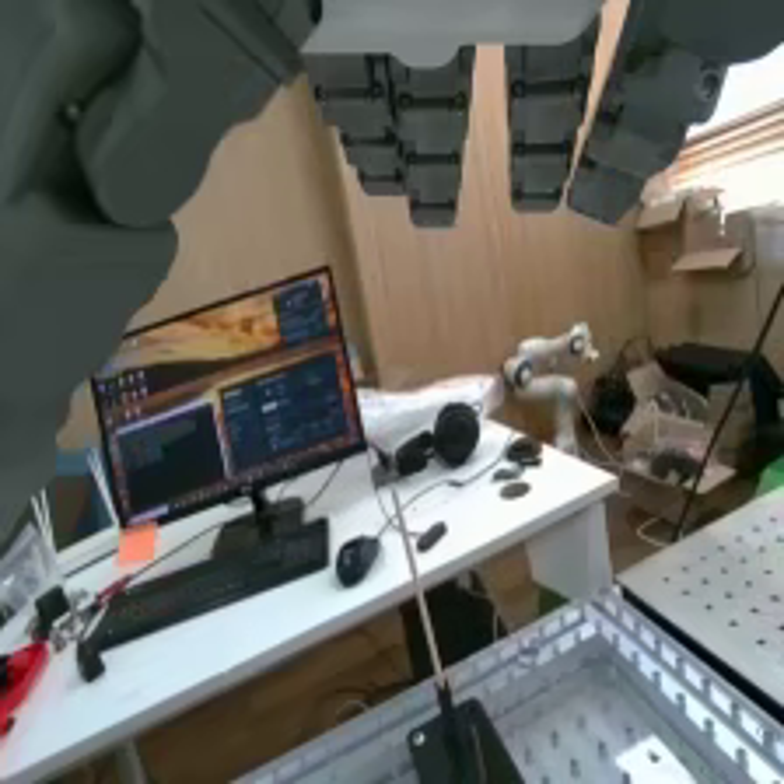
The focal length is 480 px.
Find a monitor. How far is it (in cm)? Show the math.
Pixel: (229, 397)
Edge pixels: (102, 441), (347, 360)
Span in pixels = √((347 - 102)² + (441 - 360)²) = 258 px
Physical span ≈ 53.9 cm
Depth = focal length × physical span / span in pixels = 480 × 53.9 / 258 = 100.3 cm
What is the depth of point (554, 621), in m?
0.489
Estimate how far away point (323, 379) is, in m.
1.064
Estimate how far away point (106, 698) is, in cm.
70.5
